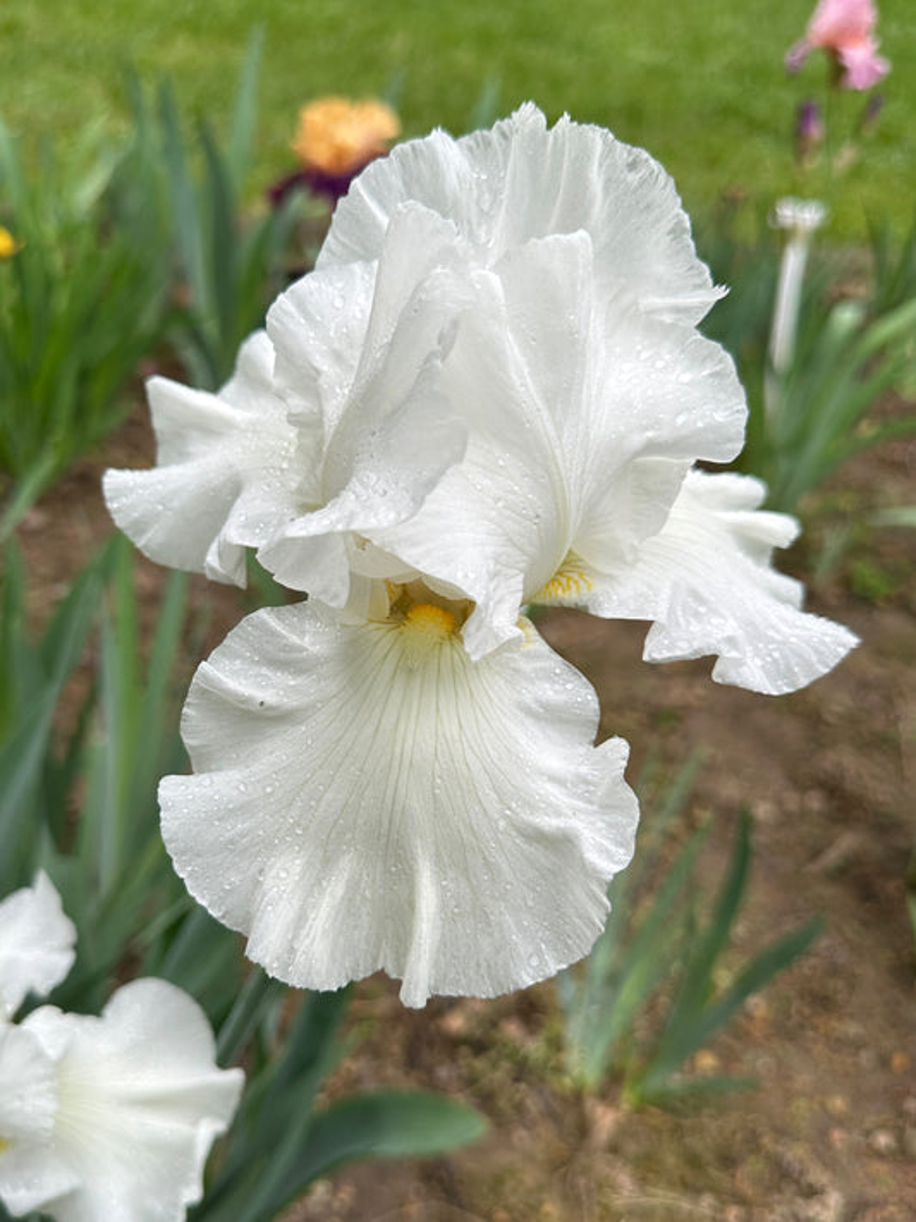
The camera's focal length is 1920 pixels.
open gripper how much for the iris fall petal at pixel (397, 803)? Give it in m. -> roughly 0.076 meters
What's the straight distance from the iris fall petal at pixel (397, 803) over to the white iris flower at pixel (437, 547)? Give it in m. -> roughly 0.043 meters
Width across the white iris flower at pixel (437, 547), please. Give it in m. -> roughly 0.125 meters
